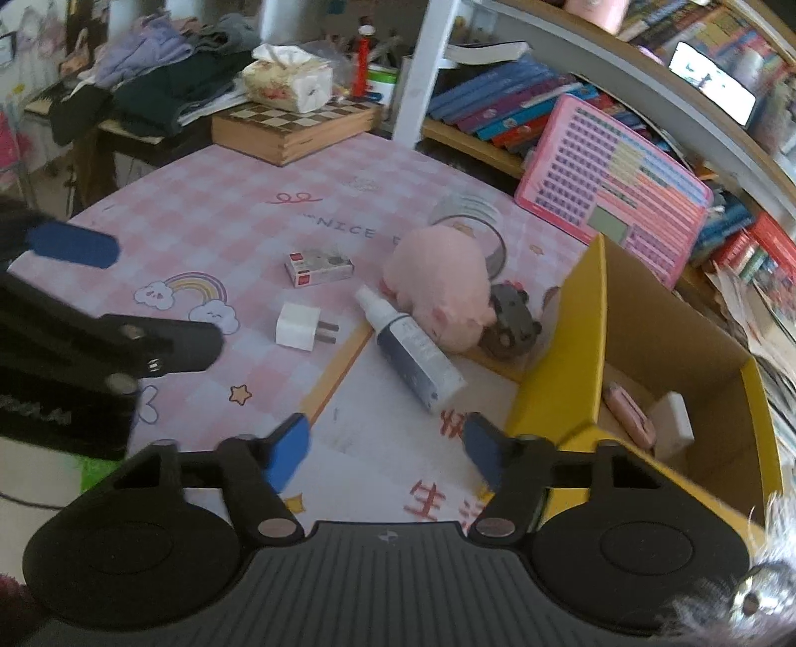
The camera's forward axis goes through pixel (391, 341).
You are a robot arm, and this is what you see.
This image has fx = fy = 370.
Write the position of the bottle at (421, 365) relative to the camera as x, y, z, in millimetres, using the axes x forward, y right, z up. (254, 26, -23)
